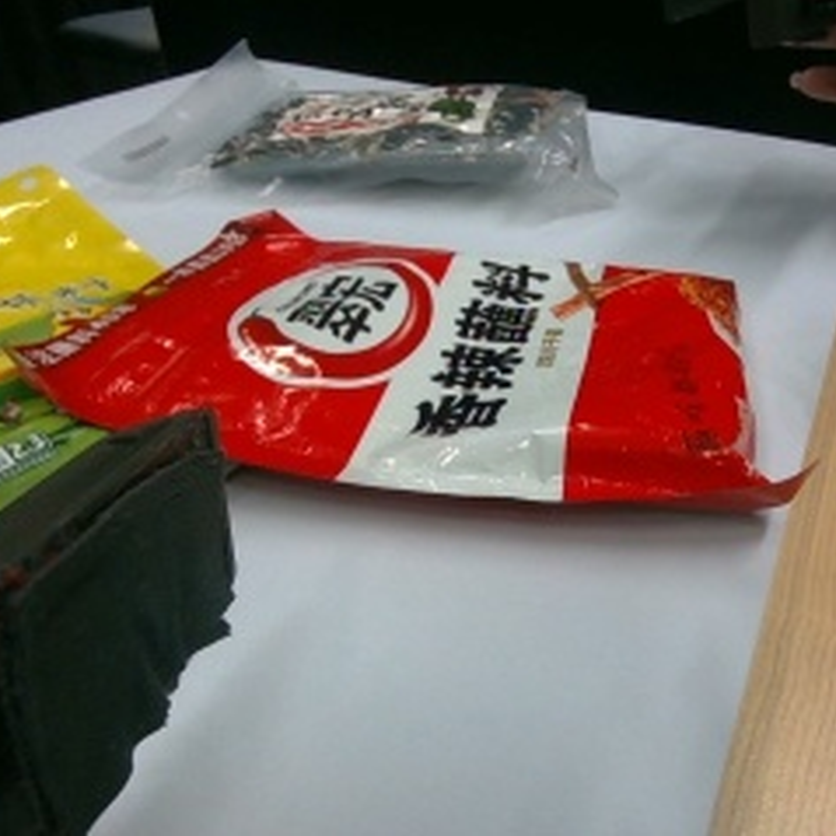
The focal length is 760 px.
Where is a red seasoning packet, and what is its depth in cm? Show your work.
Position in the image: (400, 369)
Edges: (98, 316), (752, 413)
Span in the image = sqrt((752 - 98)^2 + (413 - 316)^2) = 661 px
True span: about 20.3 cm
Distance from the camera = focal length * true span / span in the image = 760 * 20.3 / 661 = 23.3 cm
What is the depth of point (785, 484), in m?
0.195
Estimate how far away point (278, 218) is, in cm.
31.3
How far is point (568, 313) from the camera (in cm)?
26.4
